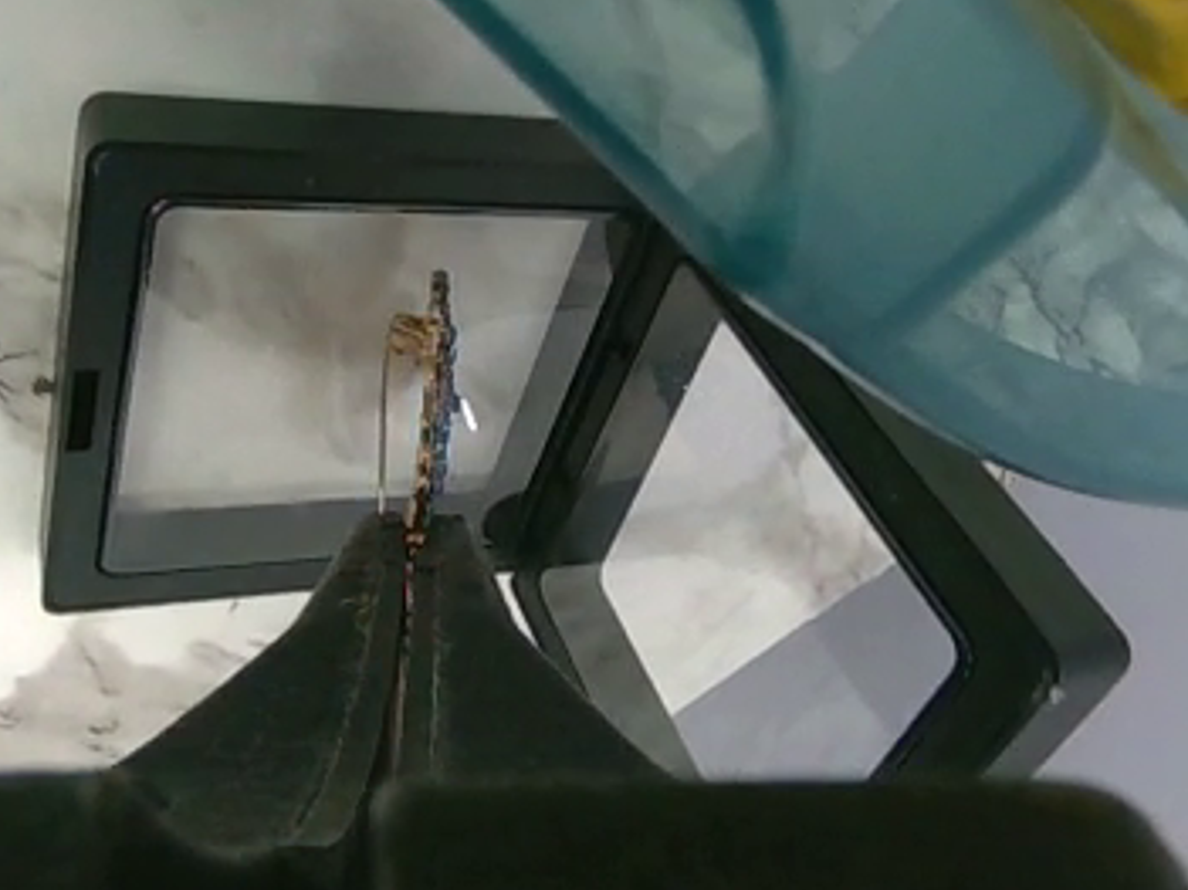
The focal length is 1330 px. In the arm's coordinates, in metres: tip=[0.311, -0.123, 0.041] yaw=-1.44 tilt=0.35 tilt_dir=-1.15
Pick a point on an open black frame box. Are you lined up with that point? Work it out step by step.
Open black frame box: pixel (296, 360)
Where the gripper would land: (348, 374)
Error right in the image ≈ -0.006 m
Error up in the image ≈ 0.005 m
Image right, in the arm's axes = (cos(yaw), sin(yaw)) = (cos(-1.44), sin(-1.44)) = (0.130, -0.991)
Image up, in the arm's axes = (-sin(yaw), cos(yaw)) = (0.991, 0.130)
Move = error right * image right + error up * image up = -0.006 * (0.130, -0.991) + 0.005 * (0.991, 0.130) = (0.004, 0.007) m
Goal = tip + move = (0.311, -0.123) + (0.004, 0.007) = (0.315, -0.116) m
Distance to move = sqrt(0.004^2 + 0.007^2) = 0.008 m
Lined up (within 0.02 m)? 0.008 < 0.02, so yes
